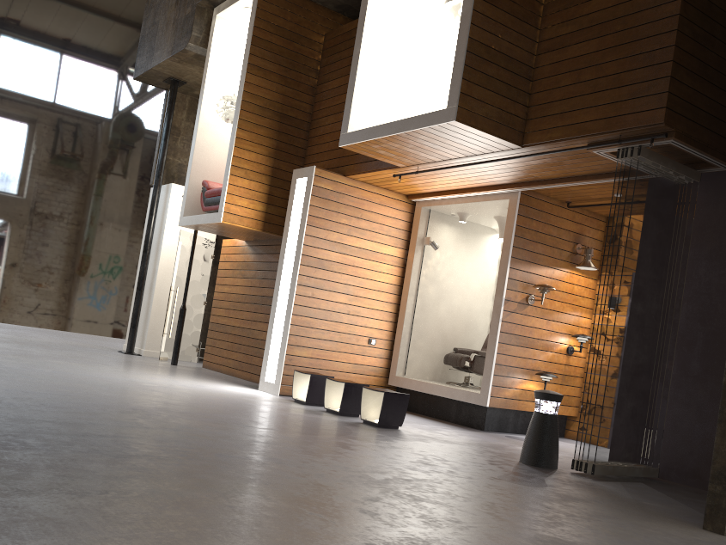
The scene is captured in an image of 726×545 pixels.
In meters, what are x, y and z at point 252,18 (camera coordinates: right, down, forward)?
(-1.58, -3.60, 11.02)

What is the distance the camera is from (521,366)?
9595 mm

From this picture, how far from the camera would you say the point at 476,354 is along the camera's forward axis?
10.5m

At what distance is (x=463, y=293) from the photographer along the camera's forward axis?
453 inches

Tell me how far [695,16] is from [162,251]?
9.88 metres

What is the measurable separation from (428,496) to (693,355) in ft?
13.1

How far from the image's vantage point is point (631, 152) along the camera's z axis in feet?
22.9

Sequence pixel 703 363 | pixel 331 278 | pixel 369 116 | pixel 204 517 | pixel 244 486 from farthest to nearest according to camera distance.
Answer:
pixel 331 278
pixel 369 116
pixel 703 363
pixel 244 486
pixel 204 517

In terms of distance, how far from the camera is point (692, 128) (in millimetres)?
6734

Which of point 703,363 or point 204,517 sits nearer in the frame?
point 204,517

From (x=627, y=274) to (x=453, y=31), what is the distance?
14.2 ft

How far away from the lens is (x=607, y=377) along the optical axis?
6.73 metres

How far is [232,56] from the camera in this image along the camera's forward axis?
40.6 ft

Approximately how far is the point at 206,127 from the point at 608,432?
8.02 metres

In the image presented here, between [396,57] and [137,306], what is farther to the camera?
[137,306]

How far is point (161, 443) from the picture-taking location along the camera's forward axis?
4977 mm

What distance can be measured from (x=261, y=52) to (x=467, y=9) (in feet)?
14.5

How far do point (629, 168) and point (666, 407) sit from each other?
90.6 inches

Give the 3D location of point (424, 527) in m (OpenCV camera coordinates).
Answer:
(0.31, 1.28, 3.75)

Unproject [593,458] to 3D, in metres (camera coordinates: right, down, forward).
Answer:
(2.06, 1.67, 6.76)

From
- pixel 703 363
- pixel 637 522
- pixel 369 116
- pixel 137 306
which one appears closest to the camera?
pixel 637 522

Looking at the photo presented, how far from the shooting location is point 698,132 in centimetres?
679

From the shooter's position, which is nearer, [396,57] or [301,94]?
[396,57]
